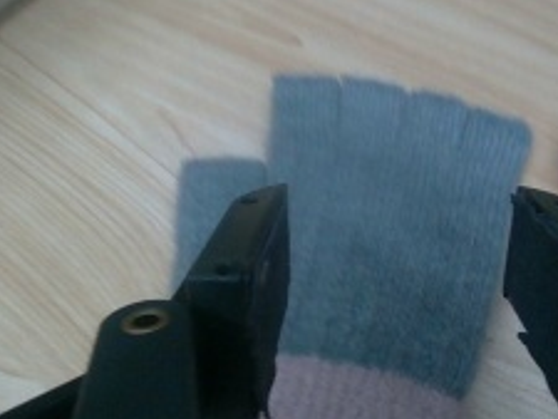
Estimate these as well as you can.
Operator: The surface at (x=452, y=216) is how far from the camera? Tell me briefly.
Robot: 6.4 inches.
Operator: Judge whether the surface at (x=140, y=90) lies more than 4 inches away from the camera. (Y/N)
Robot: Y
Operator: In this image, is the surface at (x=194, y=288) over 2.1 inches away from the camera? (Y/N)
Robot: Y
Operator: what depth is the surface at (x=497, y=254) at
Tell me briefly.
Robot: Looks like 6.2 inches.
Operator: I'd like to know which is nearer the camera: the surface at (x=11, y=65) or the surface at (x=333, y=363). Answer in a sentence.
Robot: The surface at (x=333, y=363) is nearer.
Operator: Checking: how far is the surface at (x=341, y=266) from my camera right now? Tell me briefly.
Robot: Maybe 6.2 inches.
